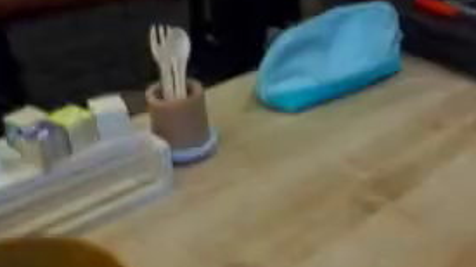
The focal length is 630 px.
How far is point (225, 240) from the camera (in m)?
0.555
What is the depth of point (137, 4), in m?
3.354
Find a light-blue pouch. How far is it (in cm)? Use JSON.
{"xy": [333, 56], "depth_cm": 77.2}
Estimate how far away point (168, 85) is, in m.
0.646
